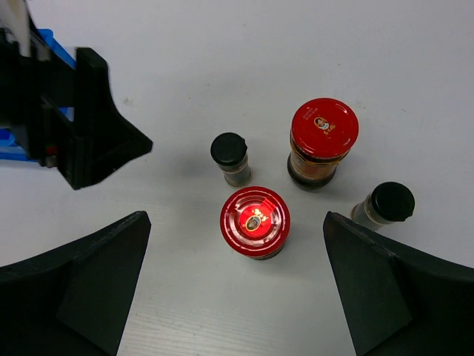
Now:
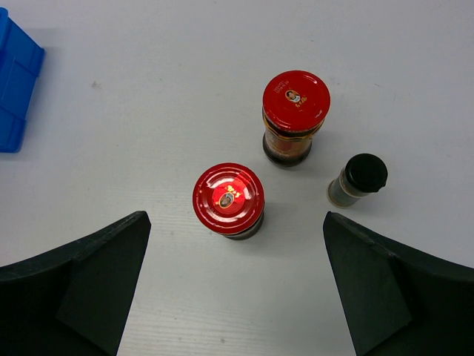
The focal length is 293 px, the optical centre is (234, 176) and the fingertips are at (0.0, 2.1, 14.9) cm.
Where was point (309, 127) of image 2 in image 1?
[337, 154]
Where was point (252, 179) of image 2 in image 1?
[280, 204]
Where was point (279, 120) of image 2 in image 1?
[307, 146]
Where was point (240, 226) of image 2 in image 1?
[265, 249]
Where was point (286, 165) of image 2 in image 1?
[310, 188]
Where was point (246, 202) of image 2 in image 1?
[273, 226]
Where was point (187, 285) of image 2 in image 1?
[208, 303]
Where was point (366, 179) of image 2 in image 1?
[393, 208]
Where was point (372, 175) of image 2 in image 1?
[399, 204]
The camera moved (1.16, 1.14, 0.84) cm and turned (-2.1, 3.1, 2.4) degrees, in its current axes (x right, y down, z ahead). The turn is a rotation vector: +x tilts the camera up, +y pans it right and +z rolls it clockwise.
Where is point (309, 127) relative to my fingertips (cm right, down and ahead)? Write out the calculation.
Same point in image 1: (337, 154)
Lens distortion: small
With the camera's turn undone = (337, 154) rotated by (2.1, -3.1, -2.4) degrees = (319, 140)
Parallax in y = 140 − 127 = 13 px
Pixels from centre = 140 − 176 = -36 px
Depth = (focal length × move down − pixels from centre × move ahead) ÷ parallax = (293 × 1.14 − (-36) × 0.84) ÷ 13 = (334.02 − (-30.24)) ÷ 13 = 364.26 ÷ 13 = 28.0 cm
Right of the camera ≈ 7.3 cm
Down from the camera ≈ -4.8 cm
Offset = (right, down, depth) − fingertips = (7.3, -4.8, 28.0) − (0.0, 2.1, 14.9) = (7.3, -6.9, 13.1) cm
If I closed now, would that point be between the fingertips? no
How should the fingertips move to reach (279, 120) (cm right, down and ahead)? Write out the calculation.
Same point in image 1: (307, 146)
Lens distortion: small
With the camera's turn undone = (307, 146) rotated by (2.1, -3.1, -2.4) degrees = (289, 133)
Parallax in y = 133 − 120 = 13 px
Pixels from centre = 133 − 176 = -43 px
Depth = (focal length × move down − pixels from centre × move ahead) ÷ parallax = (293 × 1.14 − (-43) × 0.84) ÷ 13 = (334.02 − (-36.12)) ÷ 13 = 370.14 ÷ 13 = 28.5 cm
Right of the camera = (x − centre x) × depth ÷ focal length = (279 − 234) × 28.5 ÷ 293 = 4.4 cm
Down from the camera = (y − centre y) × depth ÷ focal length = (120 − 176) × 28.5 ÷ 293 = -5.4 cm
Offset = (right, down, depth) − fingertips = (4.4, -5.4, 28.5) − (0.0, 2.1, 14.9) = (4.4, -7.5, 13.6) cm
If I closed now, would that point be between the fingertips? no
